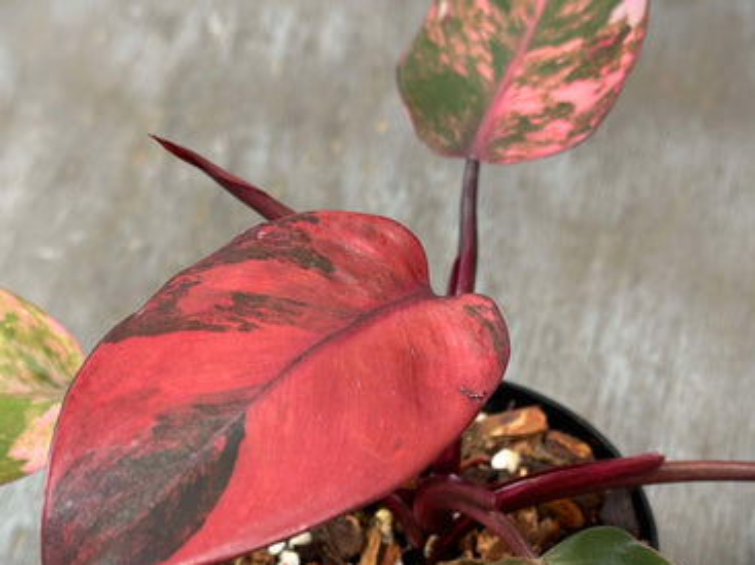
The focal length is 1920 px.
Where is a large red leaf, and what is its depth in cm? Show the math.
Location: (260, 405)
Opposite edges: (46, 541), (486, 298)
Span in the image = √((486 − 46)² + (541 − 298)²) = 503 px
Actual span ≈ 9.6 cm
Distance = focal length × actual span / span in the image = 1920 × 9.6 / 503 = 36.6 cm
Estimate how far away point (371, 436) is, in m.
0.366
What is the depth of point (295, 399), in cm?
36.7
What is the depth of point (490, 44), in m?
0.486
